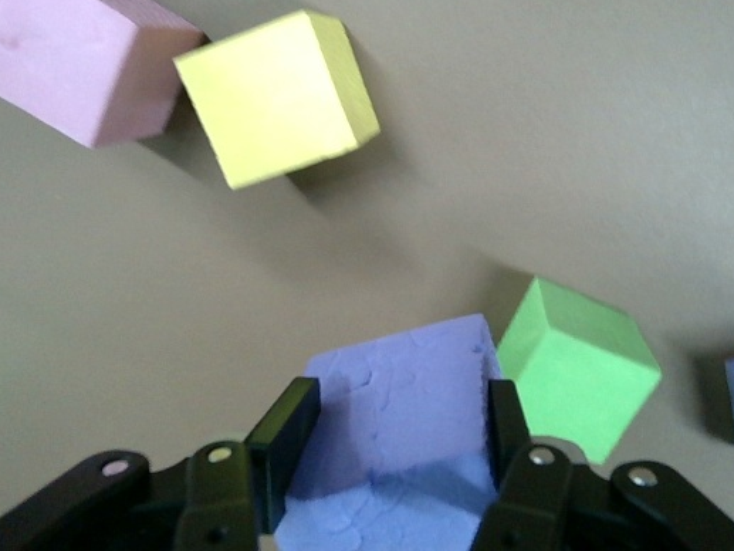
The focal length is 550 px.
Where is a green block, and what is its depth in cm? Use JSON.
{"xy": [581, 365], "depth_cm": 26.0}
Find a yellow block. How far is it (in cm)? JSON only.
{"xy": [278, 95], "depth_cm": 23.6}
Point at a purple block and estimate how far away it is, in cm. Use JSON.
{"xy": [80, 50], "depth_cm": 23.7}
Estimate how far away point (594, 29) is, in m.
0.27
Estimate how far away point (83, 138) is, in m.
0.25
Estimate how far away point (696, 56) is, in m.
0.27
